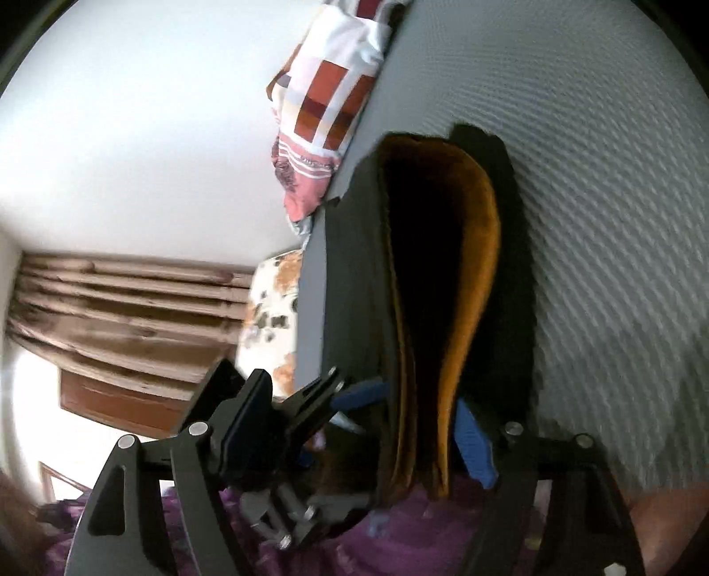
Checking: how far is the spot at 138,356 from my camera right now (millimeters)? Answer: 1057
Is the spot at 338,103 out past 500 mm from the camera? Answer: No
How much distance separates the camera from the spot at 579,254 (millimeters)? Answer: 82
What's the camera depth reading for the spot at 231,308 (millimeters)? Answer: 1286
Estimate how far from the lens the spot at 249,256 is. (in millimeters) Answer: 1288
